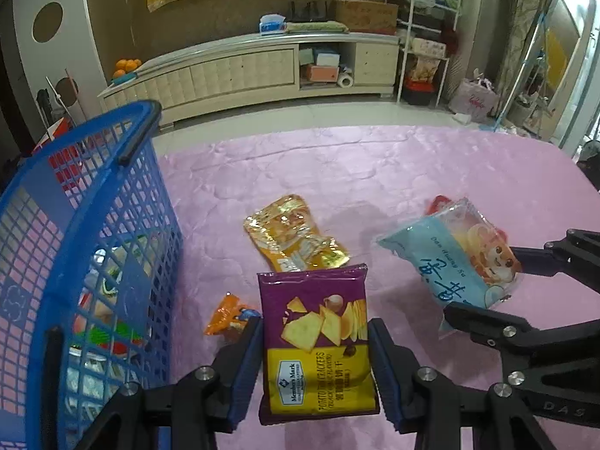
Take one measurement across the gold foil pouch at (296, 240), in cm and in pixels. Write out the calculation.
Physical size: about 5.3 cm
Edge pixels: (266, 261), (317, 226)
Size in pixels = sqrt((317 - 266)^2 + (261 - 226)^2) = 62 px
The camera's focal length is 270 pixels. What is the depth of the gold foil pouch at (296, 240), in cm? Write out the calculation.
Depth = focal length * physical size / size in pixels = 270 * 5.3 / 62 = 23.1 cm
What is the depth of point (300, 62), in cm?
117.7
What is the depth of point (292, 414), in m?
0.104
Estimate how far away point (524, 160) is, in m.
0.331
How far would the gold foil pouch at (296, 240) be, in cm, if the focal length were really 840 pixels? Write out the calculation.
Depth = focal length * physical size / size in pixels = 840 * 5.3 / 62 = 71.8 cm
